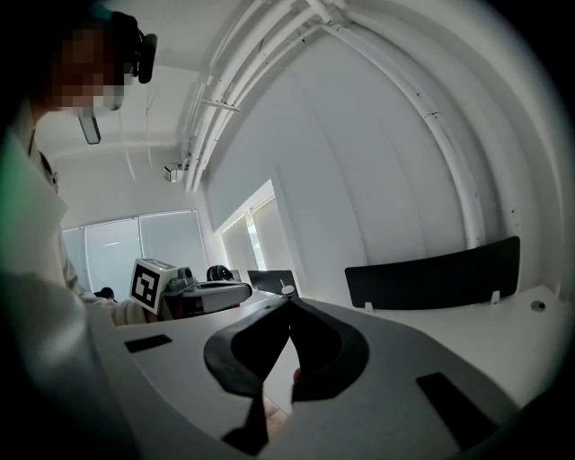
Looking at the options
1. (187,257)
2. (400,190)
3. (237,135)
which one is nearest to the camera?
(400,190)

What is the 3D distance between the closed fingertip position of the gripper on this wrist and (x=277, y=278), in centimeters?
109.5

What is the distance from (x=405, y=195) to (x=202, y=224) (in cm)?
331.1

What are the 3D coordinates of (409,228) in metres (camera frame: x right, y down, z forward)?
(0.572, -0.011, 0.526)

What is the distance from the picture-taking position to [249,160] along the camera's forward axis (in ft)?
4.506

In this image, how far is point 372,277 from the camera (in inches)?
22.40

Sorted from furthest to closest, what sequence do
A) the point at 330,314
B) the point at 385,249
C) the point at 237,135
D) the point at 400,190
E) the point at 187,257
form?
the point at 187,257
the point at 237,135
the point at 385,249
the point at 400,190
the point at 330,314

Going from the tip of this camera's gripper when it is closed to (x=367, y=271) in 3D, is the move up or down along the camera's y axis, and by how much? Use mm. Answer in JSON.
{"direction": "down", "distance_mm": 143}

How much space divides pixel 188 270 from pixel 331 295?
3.000 ft

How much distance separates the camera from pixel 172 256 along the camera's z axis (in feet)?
7.424

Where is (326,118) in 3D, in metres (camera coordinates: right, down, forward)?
(0.237, -0.729, 0.710)

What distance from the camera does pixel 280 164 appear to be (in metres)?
1.048

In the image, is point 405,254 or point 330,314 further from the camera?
point 405,254

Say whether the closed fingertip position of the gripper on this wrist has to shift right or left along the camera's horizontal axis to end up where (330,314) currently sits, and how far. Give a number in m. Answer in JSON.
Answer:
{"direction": "right", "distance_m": 0.034}

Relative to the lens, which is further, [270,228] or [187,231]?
[187,231]

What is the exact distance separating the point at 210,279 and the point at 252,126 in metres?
2.016

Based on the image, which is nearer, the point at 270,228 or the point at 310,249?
the point at 310,249

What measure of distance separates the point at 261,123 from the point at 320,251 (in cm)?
133.8

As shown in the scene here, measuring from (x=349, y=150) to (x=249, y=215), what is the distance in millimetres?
1492

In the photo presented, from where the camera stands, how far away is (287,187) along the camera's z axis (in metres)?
1.036

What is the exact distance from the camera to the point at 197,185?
8.236ft

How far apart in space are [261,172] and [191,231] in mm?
2347

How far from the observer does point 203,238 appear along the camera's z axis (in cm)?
266.9

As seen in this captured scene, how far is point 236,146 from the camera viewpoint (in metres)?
1.550

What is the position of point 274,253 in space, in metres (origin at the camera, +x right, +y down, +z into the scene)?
(-0.178, 0.265, 1.547)

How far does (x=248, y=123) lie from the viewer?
131.2 centimetres

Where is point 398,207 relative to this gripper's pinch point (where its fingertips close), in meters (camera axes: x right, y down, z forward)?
(0.533, -0.169, 0.443)
